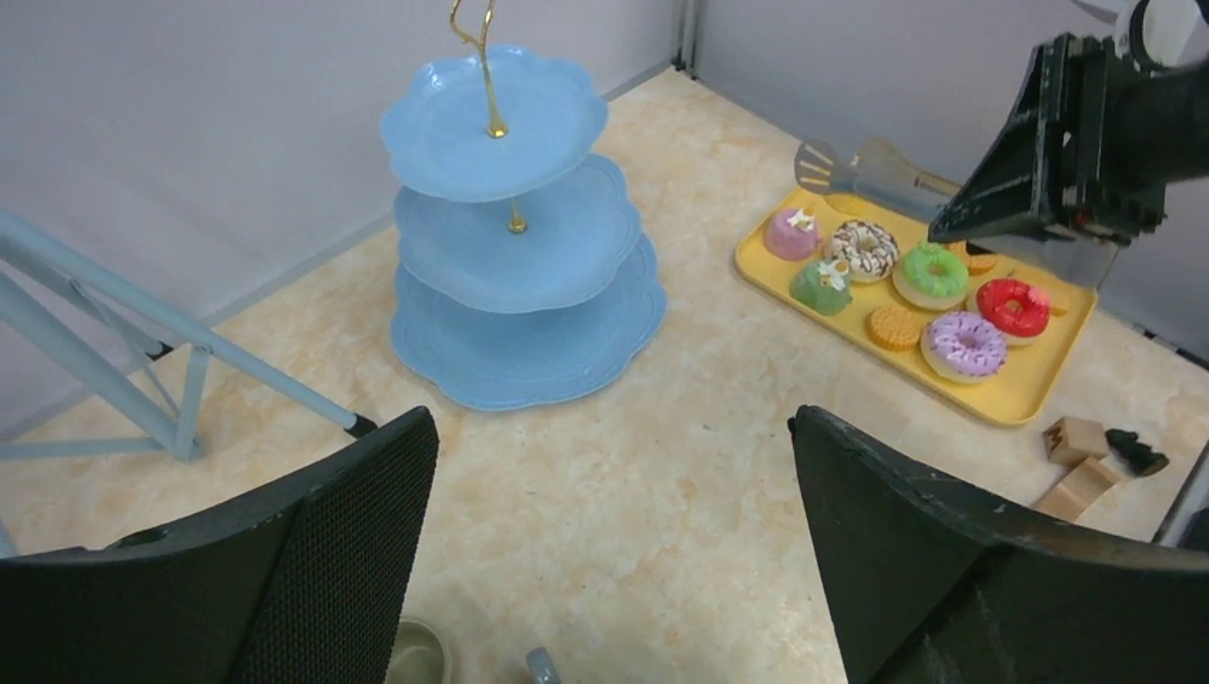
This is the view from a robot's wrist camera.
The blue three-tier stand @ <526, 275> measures 19.4 centimetres across.
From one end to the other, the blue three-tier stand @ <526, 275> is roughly 27.8 centimetres.
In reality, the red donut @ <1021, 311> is 6.3 centimetres wide.
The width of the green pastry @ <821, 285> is 5.1 centimetres.
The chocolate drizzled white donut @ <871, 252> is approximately 6.5 centimetres in width.
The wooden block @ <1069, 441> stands 3.0 centimetres high.
